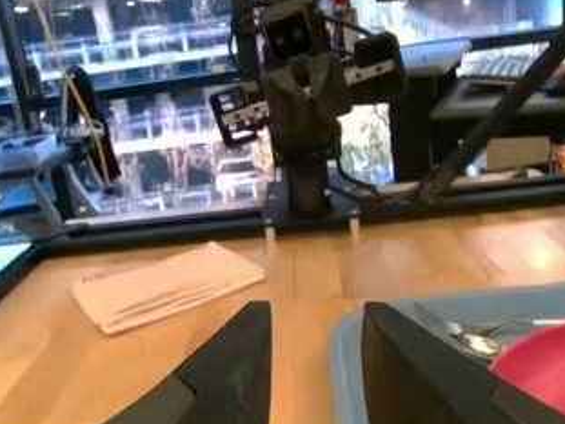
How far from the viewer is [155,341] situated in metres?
0.554

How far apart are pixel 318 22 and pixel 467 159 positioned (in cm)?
31.1

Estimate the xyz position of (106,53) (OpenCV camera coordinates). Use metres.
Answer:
(-0.943, -0.844, 3.118)

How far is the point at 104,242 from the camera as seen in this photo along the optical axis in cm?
82.7

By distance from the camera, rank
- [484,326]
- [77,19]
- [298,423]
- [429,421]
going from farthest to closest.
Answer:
[77,19]
[484,326]
[298,423]
[429,421]

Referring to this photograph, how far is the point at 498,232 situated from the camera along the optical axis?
713 mm

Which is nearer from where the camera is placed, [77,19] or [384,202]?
[384,202]

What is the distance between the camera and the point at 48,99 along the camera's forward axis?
3184mm

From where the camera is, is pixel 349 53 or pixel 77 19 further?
pixel 77 19

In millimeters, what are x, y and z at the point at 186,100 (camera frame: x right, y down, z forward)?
(-519, -594, 3151)

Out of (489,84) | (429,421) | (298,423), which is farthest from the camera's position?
(489,84)

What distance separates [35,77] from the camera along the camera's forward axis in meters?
3.168

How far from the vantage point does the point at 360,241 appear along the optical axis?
741 millimetres

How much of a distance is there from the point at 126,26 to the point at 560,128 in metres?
2.564

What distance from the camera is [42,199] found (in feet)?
7.734

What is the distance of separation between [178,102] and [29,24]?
901mm

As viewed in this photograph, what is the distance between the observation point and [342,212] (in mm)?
789

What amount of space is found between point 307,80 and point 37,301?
405 millimetres

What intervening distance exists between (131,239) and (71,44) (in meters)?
2.632

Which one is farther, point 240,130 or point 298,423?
point 240,130

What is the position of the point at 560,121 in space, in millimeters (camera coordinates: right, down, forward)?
(487, -159, 1050)

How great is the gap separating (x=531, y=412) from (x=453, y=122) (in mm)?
1101

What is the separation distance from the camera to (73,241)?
841 mm
